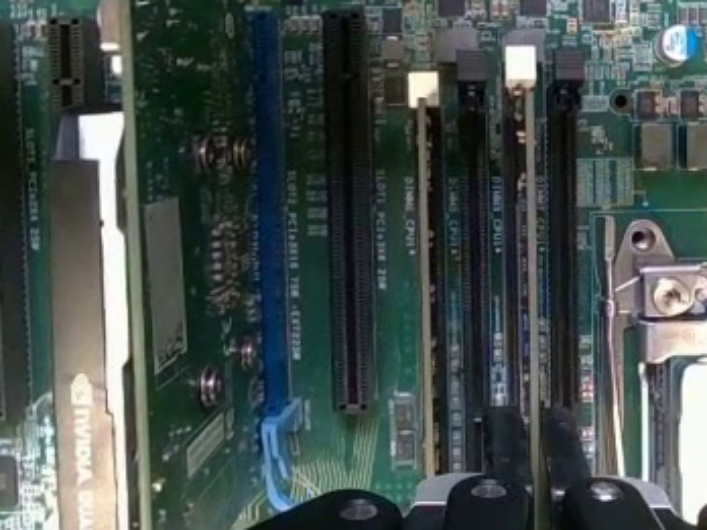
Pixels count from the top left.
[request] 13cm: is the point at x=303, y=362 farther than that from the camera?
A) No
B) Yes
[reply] B
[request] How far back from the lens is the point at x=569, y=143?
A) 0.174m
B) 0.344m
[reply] A
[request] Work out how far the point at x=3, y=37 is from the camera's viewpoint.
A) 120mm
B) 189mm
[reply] B
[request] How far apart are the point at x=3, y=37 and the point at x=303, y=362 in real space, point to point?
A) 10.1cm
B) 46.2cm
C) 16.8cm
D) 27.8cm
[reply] A
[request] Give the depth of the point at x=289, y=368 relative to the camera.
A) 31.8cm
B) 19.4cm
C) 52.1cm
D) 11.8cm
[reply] B
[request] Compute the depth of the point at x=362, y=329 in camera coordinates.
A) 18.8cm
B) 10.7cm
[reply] A
